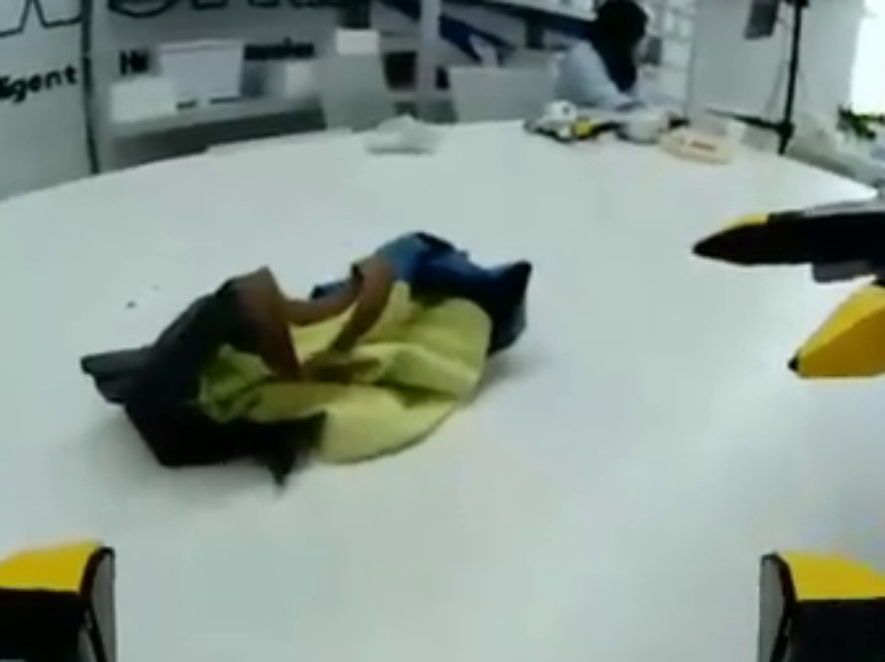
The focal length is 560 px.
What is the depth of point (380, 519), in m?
0.26
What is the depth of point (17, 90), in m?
1.77
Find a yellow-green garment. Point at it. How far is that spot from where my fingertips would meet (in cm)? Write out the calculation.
Where the fingertips would meet: at (431, 524), depth ≈ 12.4 cm
Yellow-green garment: at (383, 391), depth ≈ 32.5 cm
Ahead = object depth - fingertip depth = 32.5 - 12.4 = 20.1 cm
Right of the fingertips ≈ -3.2 cm
Down from the fingertips ≈ -0.3 cm
Total distance = sqrt(ahead^2 + right^2 + down^2) = sqrt(20.1^2 + (-3.2)^2 + (-0.3)^2) = 20.4 cm
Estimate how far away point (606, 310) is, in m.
0.48
